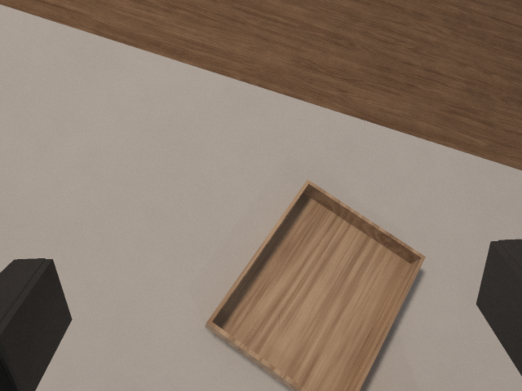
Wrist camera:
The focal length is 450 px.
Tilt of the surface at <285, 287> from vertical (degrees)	90°
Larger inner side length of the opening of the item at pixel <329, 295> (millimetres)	113 mm
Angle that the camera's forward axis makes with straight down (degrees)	26°
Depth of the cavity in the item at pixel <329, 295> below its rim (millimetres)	15 mm
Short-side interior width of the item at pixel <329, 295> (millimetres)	90 mm
